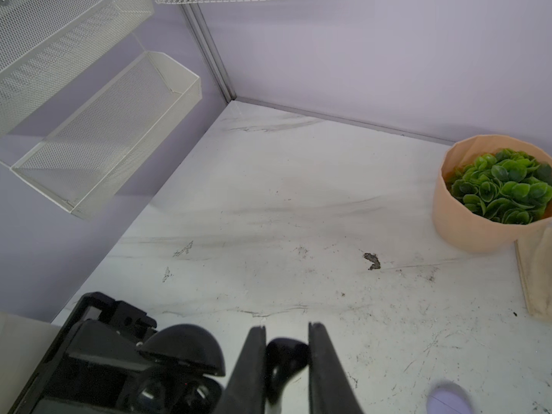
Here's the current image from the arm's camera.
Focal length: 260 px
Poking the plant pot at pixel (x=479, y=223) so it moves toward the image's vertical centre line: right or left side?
right
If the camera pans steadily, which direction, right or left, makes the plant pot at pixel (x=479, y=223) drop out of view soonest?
left
